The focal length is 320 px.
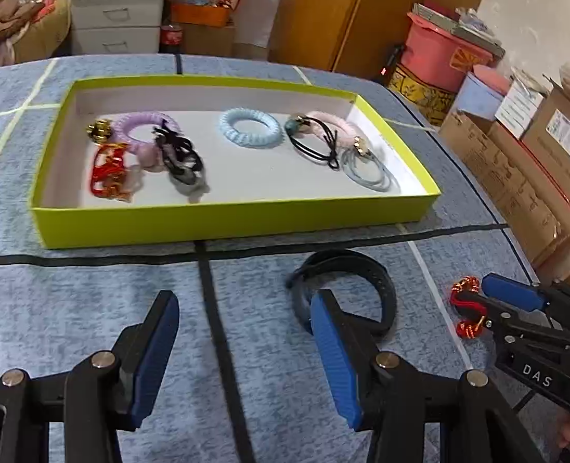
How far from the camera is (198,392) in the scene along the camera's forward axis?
0.126 meters

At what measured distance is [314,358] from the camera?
0.155 meters

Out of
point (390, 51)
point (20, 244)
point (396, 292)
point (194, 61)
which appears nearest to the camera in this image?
point (20, 244)

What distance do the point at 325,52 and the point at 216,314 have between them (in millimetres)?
1143

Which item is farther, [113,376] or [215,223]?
[215,223]

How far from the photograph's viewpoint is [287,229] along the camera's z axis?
196 mm

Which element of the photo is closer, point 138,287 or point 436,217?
point 138,287

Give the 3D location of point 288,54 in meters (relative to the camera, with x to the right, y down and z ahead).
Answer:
(0.039, -0.837, 1.358)

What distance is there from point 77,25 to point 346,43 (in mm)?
1038

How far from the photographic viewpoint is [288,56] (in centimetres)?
137.4

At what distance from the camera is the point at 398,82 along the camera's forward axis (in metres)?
1.018

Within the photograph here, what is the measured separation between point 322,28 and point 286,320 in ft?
3.924

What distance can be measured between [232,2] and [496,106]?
1.262m

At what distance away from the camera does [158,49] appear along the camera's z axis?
1111 mm

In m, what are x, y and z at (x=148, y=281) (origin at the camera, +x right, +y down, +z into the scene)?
(-0.070, 0.026, 0.153)

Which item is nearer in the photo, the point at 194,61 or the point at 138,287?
the point at 138,287

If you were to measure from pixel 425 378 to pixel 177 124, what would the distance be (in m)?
0.236

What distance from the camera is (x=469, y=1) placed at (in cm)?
85.7

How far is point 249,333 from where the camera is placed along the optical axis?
0.153 meters

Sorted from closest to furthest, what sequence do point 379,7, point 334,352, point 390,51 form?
1. point 334,352
2. point 379,7
3. point 390,51

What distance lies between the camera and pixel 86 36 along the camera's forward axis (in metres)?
0.915

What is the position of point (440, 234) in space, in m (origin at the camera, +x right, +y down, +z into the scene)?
(0.134, 0.004, 0.252)

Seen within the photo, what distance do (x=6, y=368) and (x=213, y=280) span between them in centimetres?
12.0
